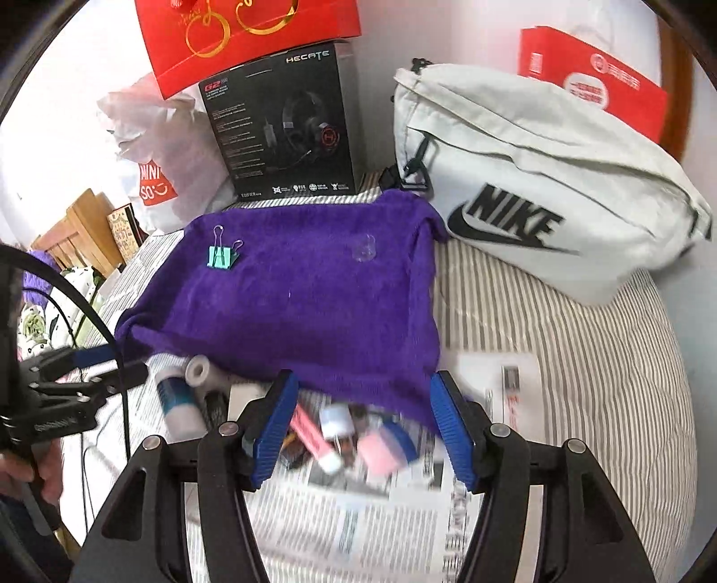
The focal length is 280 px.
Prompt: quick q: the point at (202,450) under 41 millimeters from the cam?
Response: No

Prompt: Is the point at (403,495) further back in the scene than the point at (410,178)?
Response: No

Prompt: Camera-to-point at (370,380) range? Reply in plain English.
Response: The point at (370,380) sits about 178 millimeters away.

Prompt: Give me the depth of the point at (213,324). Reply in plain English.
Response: 265 millimeters, roughly.

